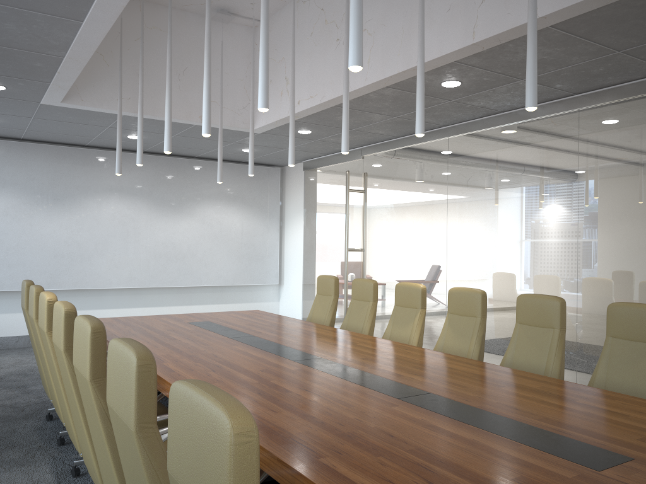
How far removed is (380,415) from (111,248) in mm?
8264

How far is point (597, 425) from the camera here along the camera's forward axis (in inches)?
110

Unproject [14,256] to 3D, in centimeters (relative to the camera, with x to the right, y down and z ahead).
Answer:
(-508, 24, 921)

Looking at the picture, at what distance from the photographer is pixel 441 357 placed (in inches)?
176

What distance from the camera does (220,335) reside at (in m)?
5.42

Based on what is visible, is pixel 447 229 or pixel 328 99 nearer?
pixel 328 99

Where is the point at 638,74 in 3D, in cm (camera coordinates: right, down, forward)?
(307, -164, 545)

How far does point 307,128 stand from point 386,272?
263 centimetres

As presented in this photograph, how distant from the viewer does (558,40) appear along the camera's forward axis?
460 centimetres

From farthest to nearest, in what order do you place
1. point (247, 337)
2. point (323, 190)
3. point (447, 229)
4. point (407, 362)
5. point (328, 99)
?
point (323, 190), point (447, 229), point (328, 99), point (247, 337), point (407, 362)

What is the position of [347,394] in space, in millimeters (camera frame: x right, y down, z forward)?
(147, 901, 3296)

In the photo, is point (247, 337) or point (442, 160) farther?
point (442, 160)

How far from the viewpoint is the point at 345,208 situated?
967 centimetres

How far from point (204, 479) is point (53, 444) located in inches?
171

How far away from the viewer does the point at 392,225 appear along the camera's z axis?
29.2ft

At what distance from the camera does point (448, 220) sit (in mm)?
7860

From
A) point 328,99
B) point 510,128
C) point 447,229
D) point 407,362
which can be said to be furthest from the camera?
point 447,229

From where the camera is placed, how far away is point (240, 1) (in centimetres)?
737

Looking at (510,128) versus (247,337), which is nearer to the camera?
(247,337)

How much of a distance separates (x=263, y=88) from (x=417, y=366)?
2.25 m

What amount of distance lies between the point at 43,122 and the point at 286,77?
11.9 ft

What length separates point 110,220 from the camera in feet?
32.9

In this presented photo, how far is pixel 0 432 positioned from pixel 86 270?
194 inches
